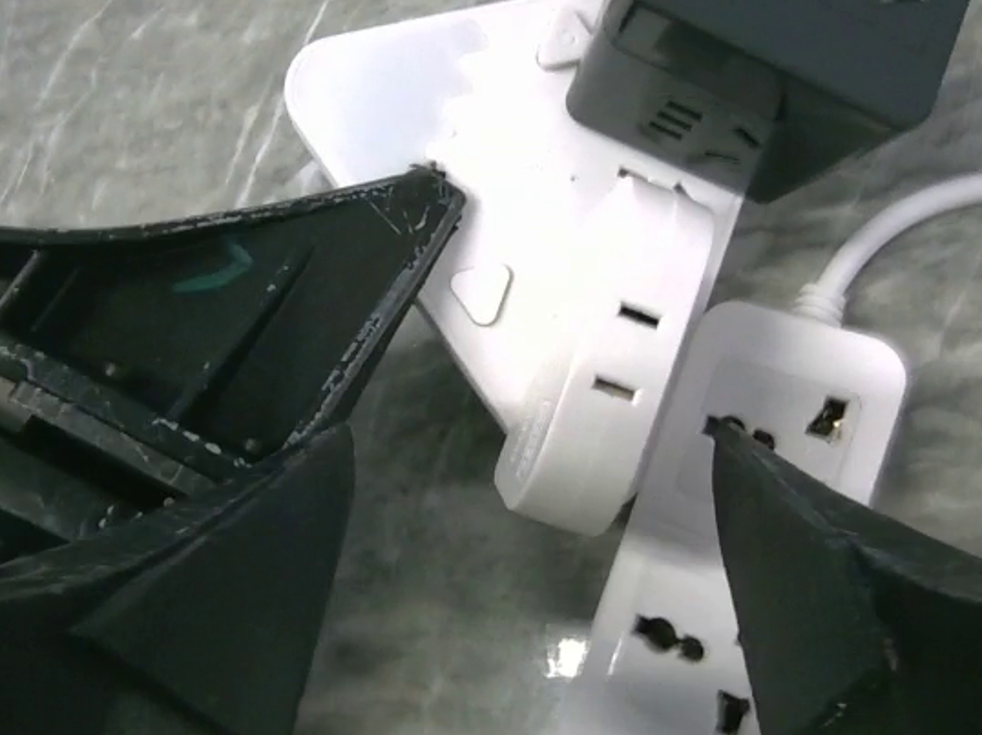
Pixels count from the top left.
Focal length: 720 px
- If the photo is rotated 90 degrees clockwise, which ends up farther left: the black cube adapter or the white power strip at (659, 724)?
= the white power strip
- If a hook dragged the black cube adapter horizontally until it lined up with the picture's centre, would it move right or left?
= left
